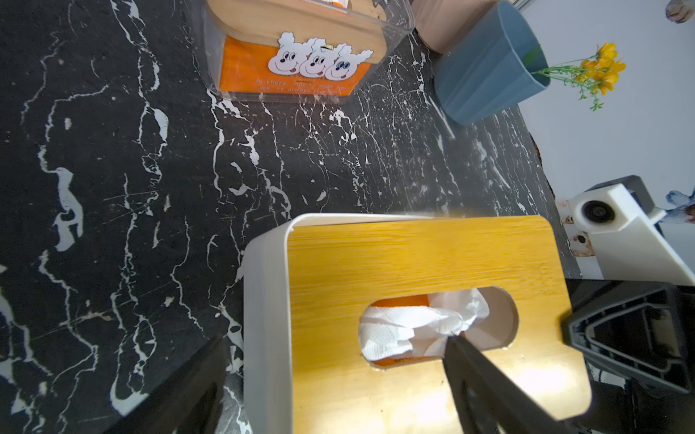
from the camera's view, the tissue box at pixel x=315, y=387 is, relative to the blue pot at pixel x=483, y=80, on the left.
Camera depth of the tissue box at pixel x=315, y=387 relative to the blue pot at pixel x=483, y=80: closer.
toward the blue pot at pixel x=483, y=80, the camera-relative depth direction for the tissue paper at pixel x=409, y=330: farther
